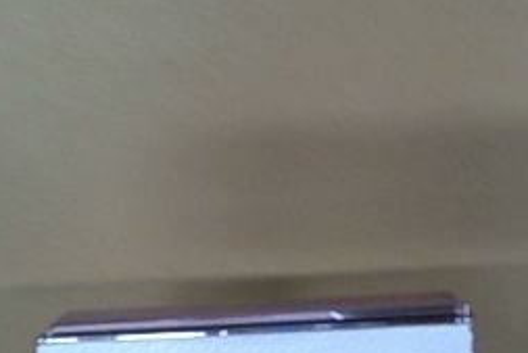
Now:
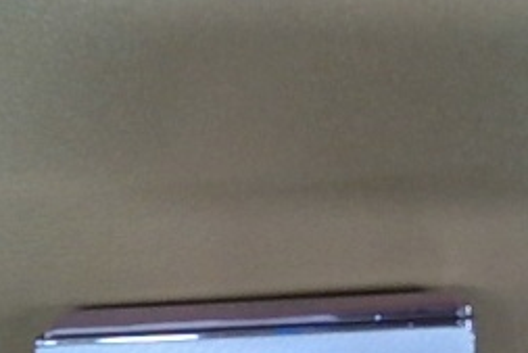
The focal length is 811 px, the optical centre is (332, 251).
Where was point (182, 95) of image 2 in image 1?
[453, 247]
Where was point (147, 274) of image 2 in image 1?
out of view
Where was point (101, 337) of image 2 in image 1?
moved
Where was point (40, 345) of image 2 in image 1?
moved
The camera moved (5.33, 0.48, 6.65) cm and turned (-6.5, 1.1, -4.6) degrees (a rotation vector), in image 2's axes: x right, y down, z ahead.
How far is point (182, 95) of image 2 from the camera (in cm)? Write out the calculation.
In image 1: (453, 247)
Lens distortion: small
Without the rotation = (453, 247) rotated by (6.5, -1.1, 4.6) degrees = (441, 164)
Disparity in x = 441 − 182 = 259 px
Pixels from centre = 441 − 332 = 109 px
Depth = (focal length × move right − pixels from centre × move ahead) ÷ disparity = (811 × 5.33 − 109 × 6.65) ÷ 259 = (4322.63 − 724.85) ÷ 259 = 3597.78 ÷ 259 = 13.9 cm
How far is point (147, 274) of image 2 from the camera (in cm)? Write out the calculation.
In image 1: out of view, so can't triangulate
Depth by eye ≈ 14.9 cm
